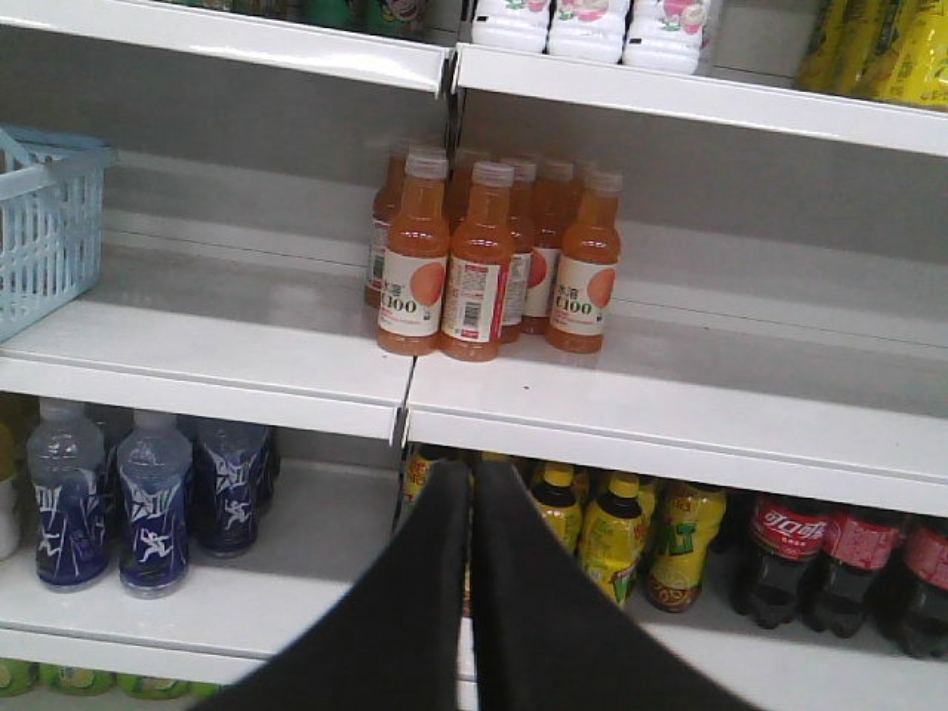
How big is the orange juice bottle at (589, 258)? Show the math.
Actual span ≈ 19.6 cm
Edge pixels: (572, 352), (605, 172)
Span in the image = √((605 − 572)² + (352 − 172)²) = 183 px
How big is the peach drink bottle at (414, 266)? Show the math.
Actual span ≈ 19.7 cm
Edge pixels: (404, 353), (429, 154)
Span in the image = √((429 − 404)² + (353 − 154)²) = 201 px
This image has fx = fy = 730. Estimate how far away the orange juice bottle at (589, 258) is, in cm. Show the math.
Depth = focal length × actual span / span in the image = 730 × 19.6 / 183 = 78.2 cm
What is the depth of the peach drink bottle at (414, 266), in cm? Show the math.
Depth = focal length × actual span / span in the image = 730 × 19.7 / 201 = 71.5 cm
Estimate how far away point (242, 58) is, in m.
0.535
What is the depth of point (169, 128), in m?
0.899
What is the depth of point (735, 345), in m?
0.913
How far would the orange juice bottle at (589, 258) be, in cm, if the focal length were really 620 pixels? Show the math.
Depth = focal length × actual span / span in the image = 620 × 19.6 / 183 = 66.4 cm
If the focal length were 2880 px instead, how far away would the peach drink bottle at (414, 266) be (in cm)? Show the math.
Depth = focal length × actual span / span in the image = 2880 × 19.7 / 201 = 282.3 cm
